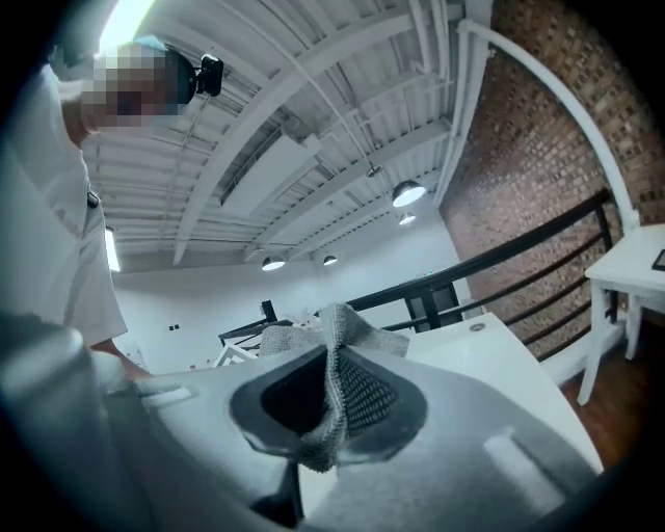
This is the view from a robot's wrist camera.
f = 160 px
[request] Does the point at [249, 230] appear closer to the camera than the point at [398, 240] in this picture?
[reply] Yes
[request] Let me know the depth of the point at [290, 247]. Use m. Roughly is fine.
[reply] 5.4 meters
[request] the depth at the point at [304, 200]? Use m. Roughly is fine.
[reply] 3.0 meters
